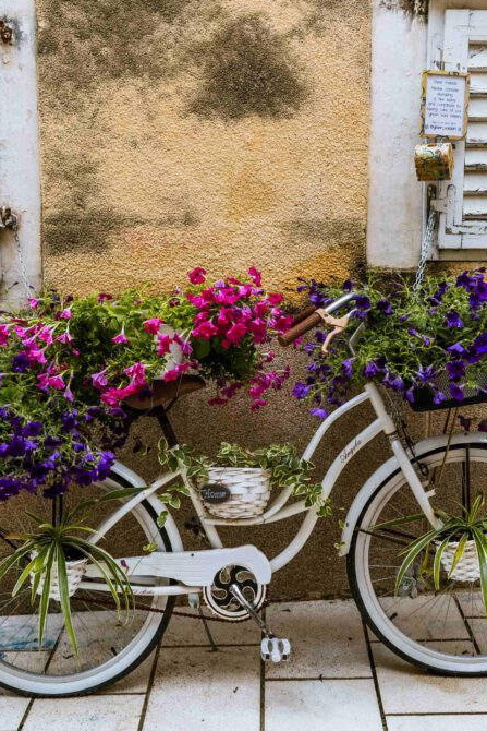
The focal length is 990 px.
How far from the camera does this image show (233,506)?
3.39 m

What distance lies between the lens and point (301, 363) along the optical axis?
3.86m

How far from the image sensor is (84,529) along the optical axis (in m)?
3.39

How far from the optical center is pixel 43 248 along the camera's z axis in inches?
147

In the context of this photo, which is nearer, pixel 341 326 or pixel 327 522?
pixel 341 326

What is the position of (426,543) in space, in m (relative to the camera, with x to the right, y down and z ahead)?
(0.62, 0.60, 3.39)

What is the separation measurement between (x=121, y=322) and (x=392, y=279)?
45.2 inches

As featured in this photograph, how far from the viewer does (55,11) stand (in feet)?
11.7

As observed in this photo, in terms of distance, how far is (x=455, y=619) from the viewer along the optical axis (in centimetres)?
386

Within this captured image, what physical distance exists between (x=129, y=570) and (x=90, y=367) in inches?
28.3

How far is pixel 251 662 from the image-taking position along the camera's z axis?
360 centimetres

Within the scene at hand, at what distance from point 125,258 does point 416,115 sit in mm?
1233

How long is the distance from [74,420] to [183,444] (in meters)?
0.72

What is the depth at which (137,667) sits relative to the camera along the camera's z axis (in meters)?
3.56

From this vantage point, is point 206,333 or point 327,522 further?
point 327,522

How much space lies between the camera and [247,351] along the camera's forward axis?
3.39m

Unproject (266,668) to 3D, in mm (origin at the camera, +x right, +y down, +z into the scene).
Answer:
(81, 1063, 3565)

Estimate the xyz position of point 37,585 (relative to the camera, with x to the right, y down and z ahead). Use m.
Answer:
(-0.67, 0.71, 3.29)

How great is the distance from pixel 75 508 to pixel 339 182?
154cm

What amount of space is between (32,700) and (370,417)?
1581 millimetres

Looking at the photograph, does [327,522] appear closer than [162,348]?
No
